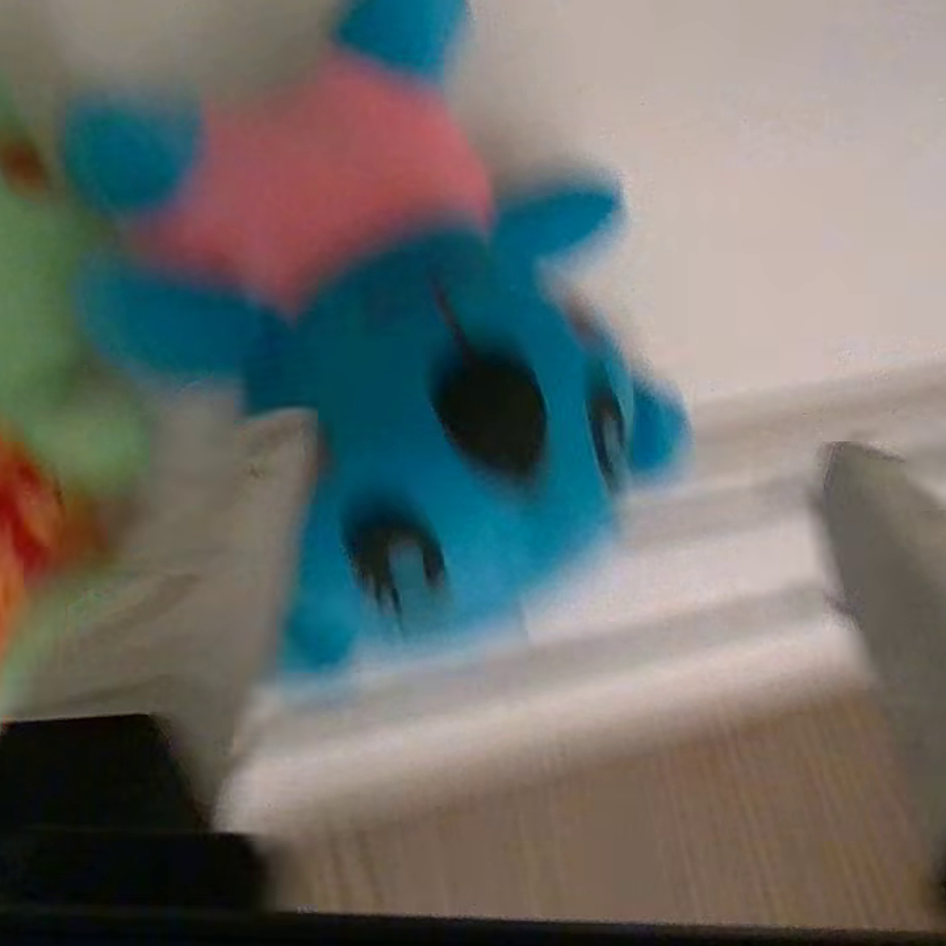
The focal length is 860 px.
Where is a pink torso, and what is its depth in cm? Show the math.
Pixel: (343, 162)
Opposite edges: (149, 258), (452, 118)
Size in pixels = sqrt((452 - 149)^2 + (258 - 118)^2) = 334 px
Real size ≈ 9.2 cm
Distance from the camera = focal length * real size / size in pixels = 860 * 9.2 / 334 = 23.7 cm
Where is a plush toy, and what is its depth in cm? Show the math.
Pixel: (331, 273)
Opposite edges: (290, 88), (482, 624)
Size in pixels = sqrt((482 - 290)^2 + (624 - 88)^2) = 569 px
Real size ≈ 15.0 cm
Distance from the camera = focal length * real size / size in pixels = 860 * 15.0 / 569 = 22.7 cm
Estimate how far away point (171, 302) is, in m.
0.207
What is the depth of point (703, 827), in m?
0.381
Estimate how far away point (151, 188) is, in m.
0.210
